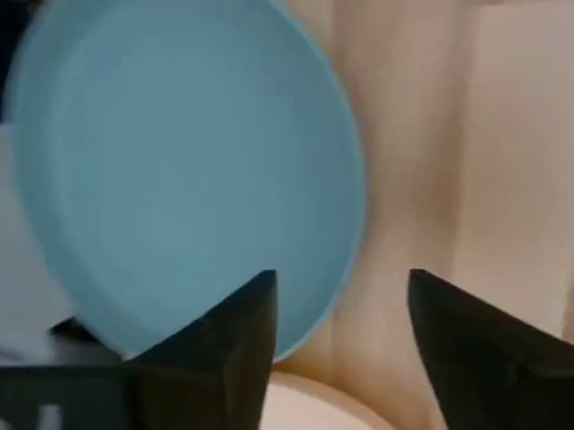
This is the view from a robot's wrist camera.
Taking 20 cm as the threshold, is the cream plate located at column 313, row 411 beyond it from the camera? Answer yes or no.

No

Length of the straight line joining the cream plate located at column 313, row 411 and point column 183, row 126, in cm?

Around 13.9 cm

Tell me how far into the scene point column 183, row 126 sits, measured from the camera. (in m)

Around 0.173 m

